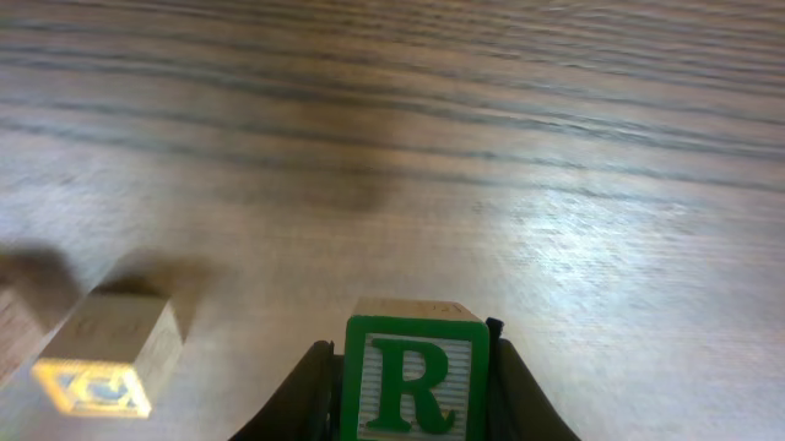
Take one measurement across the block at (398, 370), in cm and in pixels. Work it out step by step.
True size ~ 2.8 cm
Edges: (344, 368), (486, 375)
Size in pixels = sqrt((486 - 344)**2 + (375 - 368)**2) = 142 px
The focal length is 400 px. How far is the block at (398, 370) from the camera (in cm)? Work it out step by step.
Depth = focal length * true size / size in pixels = 400 * 2.8 / 142 = 7.9 cm
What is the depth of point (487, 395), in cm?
7.7
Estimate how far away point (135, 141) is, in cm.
10.9
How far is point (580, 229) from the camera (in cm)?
13.1
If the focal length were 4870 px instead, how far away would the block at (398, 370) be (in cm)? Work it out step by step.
Depth = focal length * true size / size in pixels = 4870 * 2.8 / 142 = 96.0 cm
